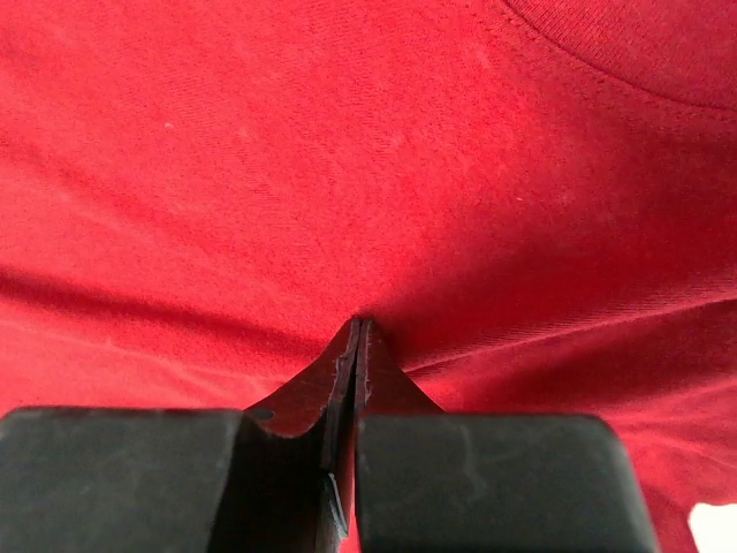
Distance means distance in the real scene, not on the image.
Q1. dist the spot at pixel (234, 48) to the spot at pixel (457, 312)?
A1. 9.4cm

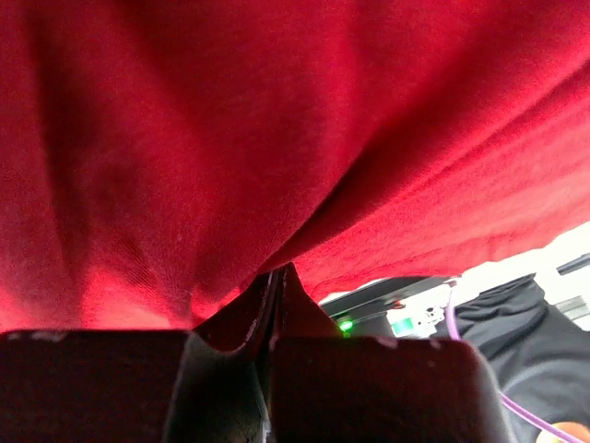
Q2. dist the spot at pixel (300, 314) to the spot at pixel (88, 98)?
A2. 8.0cm

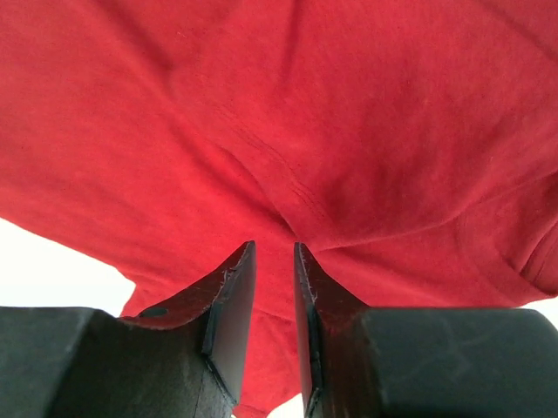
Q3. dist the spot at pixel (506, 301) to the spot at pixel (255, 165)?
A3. 21.7cm

